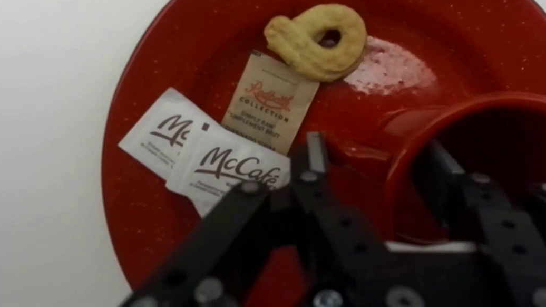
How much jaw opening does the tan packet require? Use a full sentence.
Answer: The width across the tan packet works out to 1.7in.
